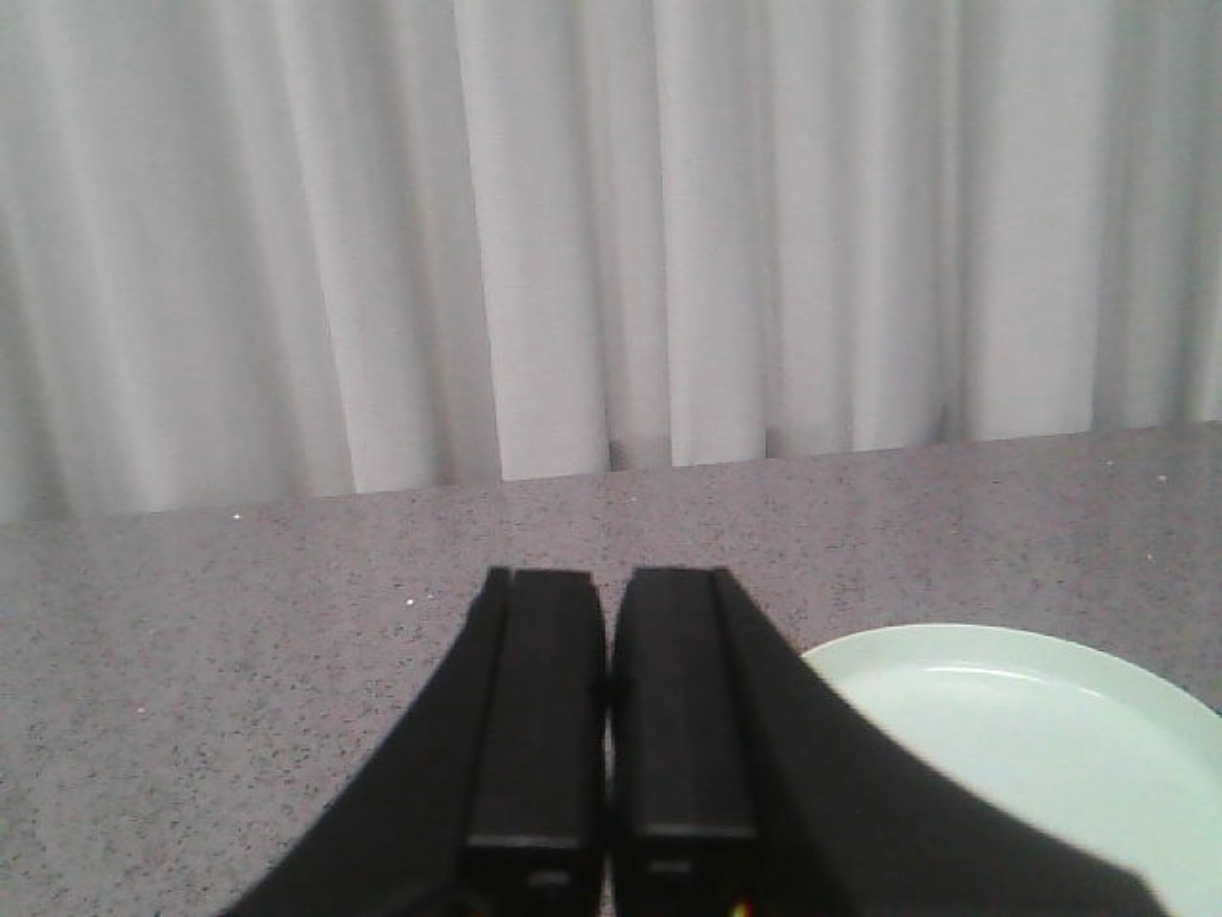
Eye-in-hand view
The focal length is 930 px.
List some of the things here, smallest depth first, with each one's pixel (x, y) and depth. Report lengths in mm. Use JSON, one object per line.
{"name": "white plate", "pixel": [1098, 751], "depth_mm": 373}
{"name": "white curtain", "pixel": [251, 251], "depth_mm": 708}

